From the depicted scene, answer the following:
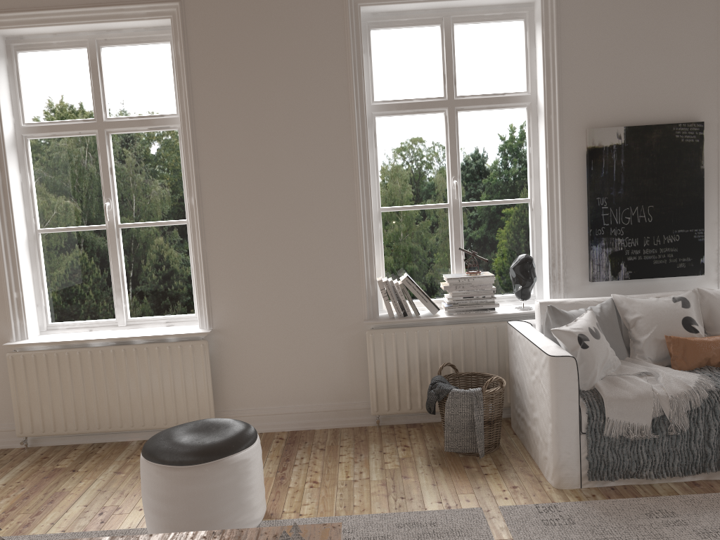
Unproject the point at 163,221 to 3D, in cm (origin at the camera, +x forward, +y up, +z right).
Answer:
(394, 31, -124)

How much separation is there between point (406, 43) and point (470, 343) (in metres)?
1.88

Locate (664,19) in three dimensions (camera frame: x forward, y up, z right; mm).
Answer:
(3624, 1457, 1772)

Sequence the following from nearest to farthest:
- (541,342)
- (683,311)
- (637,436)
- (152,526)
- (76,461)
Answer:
(152,526) → (637,436) → (541,342) → (683,311) → (76,461)

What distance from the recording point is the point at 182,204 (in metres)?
3.94

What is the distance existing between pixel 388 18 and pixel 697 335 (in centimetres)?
250

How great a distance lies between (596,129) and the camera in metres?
3.65

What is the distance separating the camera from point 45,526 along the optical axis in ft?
9.35

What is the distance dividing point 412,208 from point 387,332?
0.80 metres

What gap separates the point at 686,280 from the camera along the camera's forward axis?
380cm

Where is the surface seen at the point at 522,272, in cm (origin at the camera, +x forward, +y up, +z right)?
(373, -1, 97)

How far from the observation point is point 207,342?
375 cm

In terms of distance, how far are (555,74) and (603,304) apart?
137 cm

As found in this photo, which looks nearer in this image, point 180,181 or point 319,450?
point 319,450

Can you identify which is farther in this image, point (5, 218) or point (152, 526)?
point (5, 218)

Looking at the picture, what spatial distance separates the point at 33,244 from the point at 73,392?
97 centimetres

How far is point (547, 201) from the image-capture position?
3771mm

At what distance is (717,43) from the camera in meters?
3.64

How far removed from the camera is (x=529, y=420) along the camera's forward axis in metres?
3.27

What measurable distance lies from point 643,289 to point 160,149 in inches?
122

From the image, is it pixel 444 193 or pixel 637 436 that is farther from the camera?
pixel 444 193

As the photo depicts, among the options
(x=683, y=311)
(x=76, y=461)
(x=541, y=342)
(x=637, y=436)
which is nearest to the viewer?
(x=637, y=436)

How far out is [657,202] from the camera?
3.70 meters
